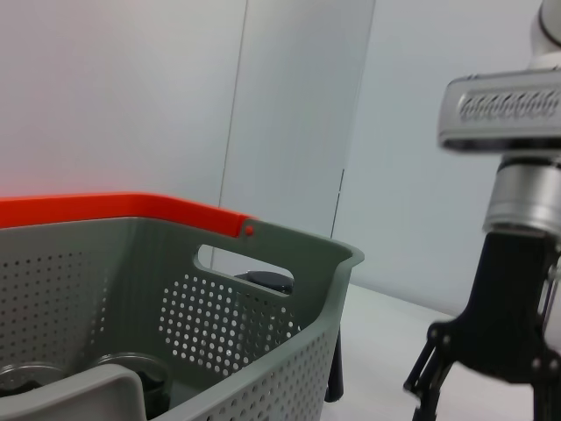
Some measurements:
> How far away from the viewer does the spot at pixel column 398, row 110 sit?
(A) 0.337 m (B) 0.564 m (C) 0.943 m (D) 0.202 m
(C)
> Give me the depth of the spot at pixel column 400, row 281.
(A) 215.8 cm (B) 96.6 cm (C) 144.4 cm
(B)
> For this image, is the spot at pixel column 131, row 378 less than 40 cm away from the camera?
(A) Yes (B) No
(A)
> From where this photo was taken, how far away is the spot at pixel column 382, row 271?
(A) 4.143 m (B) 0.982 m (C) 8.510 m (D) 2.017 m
(B)
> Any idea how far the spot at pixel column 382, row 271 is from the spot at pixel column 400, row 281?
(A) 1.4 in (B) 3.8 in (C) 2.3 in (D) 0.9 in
(A)
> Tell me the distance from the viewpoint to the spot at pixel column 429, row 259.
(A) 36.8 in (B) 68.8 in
(A)
